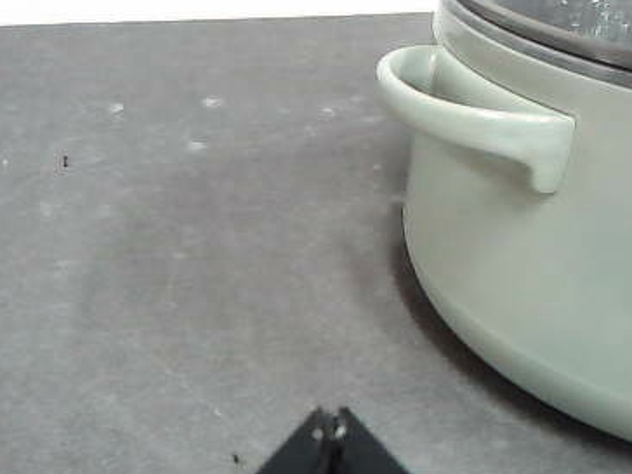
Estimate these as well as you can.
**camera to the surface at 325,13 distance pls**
749 mm or so.

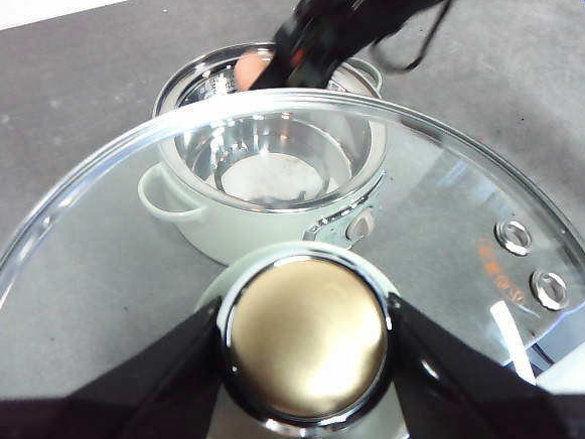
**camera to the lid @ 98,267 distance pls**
503 mm or so.

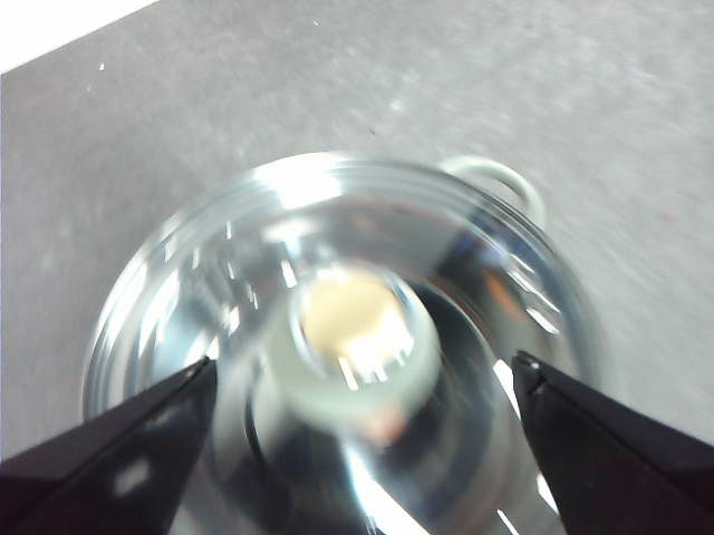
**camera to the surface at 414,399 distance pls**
202 mm or so.

